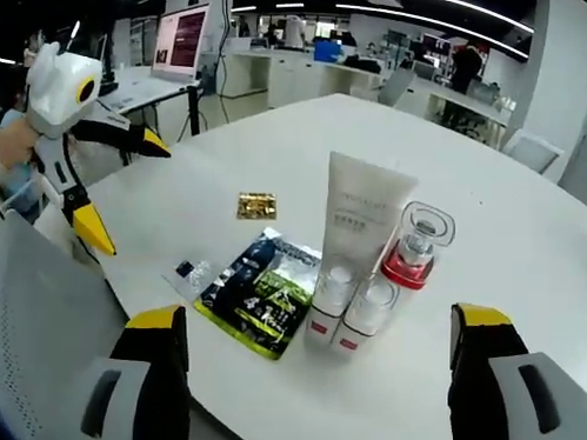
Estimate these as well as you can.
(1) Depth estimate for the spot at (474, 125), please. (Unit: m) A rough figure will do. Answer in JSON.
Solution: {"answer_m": 2.5}
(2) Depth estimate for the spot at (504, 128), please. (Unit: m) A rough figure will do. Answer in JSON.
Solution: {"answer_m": 1.9}
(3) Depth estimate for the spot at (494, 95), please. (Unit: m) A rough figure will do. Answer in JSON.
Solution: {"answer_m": 2.4}
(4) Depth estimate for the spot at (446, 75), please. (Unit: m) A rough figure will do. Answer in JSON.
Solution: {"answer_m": 3.2}
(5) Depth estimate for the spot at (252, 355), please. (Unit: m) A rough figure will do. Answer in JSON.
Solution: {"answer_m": 0.2}
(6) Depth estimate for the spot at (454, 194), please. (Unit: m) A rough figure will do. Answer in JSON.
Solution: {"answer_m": 0.5}
